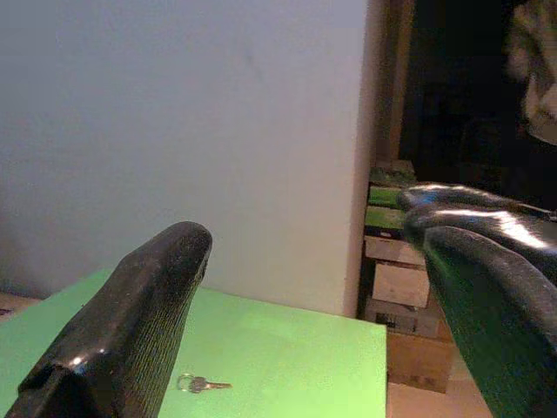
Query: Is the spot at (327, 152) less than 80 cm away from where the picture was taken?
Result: yes
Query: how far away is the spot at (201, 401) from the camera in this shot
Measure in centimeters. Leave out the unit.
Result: 42.6
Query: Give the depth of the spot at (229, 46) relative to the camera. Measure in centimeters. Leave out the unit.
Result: 52.7
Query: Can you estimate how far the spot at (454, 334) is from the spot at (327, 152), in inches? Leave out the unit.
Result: 18.2
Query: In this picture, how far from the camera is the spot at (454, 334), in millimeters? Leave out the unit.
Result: 88
